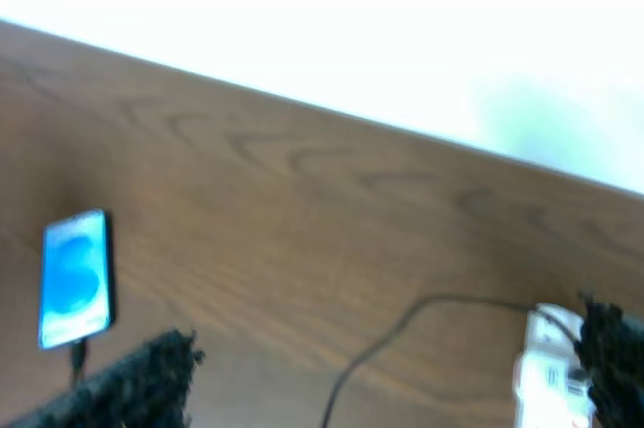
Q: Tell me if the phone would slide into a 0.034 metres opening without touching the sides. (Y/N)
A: N
